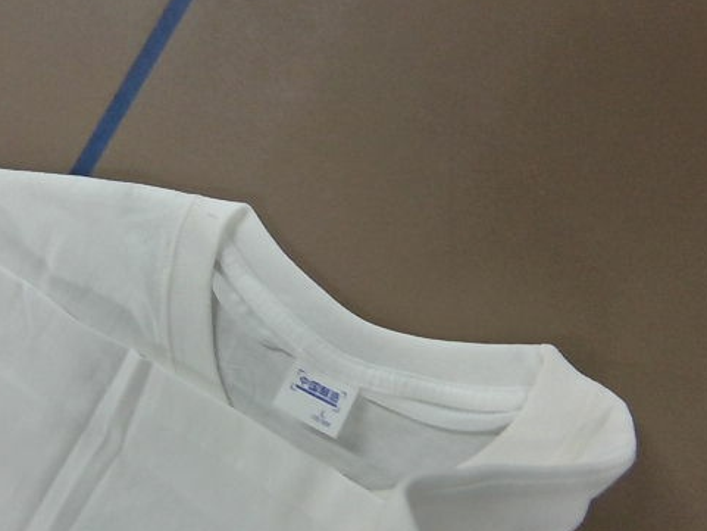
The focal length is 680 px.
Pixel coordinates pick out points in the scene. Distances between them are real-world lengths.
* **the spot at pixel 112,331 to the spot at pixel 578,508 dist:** 212 mm.
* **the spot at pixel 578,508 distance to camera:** 227 mm.
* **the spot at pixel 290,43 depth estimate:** 314 mm.
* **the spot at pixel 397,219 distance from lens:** 303 mm.
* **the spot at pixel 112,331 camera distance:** 315 mm.
